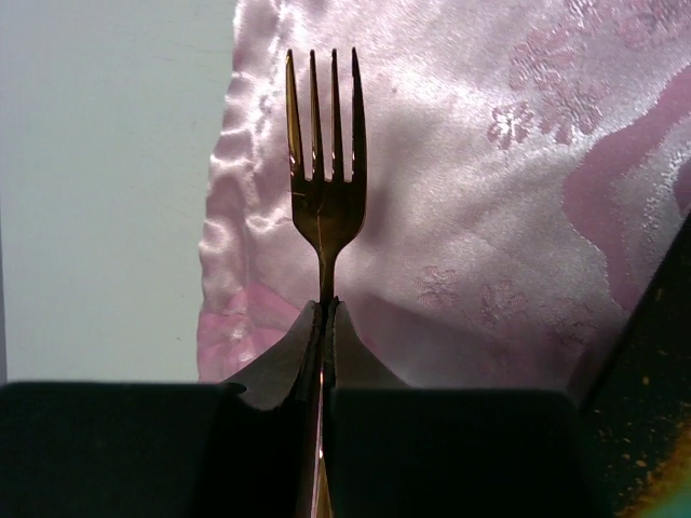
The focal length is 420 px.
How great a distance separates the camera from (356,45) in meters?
0.155

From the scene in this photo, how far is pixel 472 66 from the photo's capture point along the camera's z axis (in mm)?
132

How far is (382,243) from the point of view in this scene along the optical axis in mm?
160

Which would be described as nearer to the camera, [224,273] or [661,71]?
[661,71]

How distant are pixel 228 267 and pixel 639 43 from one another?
0.596 ft

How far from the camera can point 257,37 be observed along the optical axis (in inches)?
7.18

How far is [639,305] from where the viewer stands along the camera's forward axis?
99 mm

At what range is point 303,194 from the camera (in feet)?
0.423

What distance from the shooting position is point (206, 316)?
23.4 cm

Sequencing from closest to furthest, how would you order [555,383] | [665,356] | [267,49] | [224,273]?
[665,356], [555,383], [267,49], [224,273]

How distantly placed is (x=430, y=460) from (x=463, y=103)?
12.8 centimetres

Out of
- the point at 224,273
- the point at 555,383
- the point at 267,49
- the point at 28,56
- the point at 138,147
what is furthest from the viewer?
the point at 28,56

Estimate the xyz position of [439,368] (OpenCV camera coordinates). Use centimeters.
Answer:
(3.4, 3.7, 15.2)

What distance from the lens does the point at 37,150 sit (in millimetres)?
354

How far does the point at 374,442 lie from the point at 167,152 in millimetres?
247

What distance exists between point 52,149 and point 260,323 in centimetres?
26.2

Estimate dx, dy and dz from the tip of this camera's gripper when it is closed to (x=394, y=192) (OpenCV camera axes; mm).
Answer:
(24, -43, 5)

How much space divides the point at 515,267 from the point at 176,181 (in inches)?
7.51

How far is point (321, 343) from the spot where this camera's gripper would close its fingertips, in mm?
40

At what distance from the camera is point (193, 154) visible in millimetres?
227

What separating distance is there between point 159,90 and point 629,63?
227 millimetres

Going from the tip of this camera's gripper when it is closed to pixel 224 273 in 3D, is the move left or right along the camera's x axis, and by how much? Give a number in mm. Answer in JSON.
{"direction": "left", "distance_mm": 56}

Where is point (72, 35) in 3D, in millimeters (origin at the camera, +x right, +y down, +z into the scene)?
(-190, -160, 291)

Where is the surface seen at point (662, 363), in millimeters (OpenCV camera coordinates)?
(75, 23, 100)

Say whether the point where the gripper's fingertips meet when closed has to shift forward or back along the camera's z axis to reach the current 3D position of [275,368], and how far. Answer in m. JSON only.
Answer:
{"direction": "back", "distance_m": 0.062}

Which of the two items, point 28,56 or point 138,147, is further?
point 28,56
